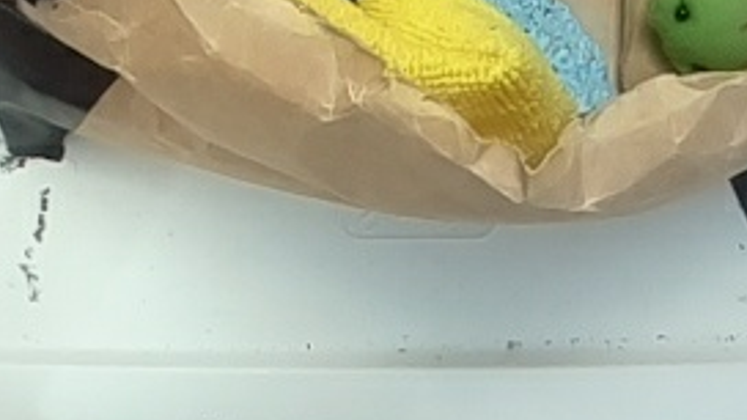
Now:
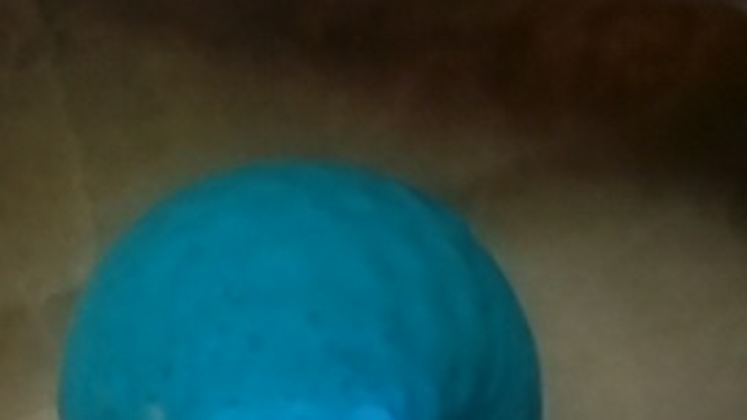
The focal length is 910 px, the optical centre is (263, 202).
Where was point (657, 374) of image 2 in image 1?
out of view
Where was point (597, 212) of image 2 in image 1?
out of view
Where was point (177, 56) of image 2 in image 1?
out of view
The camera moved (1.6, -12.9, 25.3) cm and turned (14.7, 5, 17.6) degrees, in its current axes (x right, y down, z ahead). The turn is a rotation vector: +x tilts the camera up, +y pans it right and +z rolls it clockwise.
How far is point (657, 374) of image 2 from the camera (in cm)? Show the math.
Match in image 1: out of view, so can't triangulate
Depth ≈ 8.4 cm
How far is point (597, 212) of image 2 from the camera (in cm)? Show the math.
Match in image 1: out of view, so can't triangulate
Depth ≈ 8.9 cm
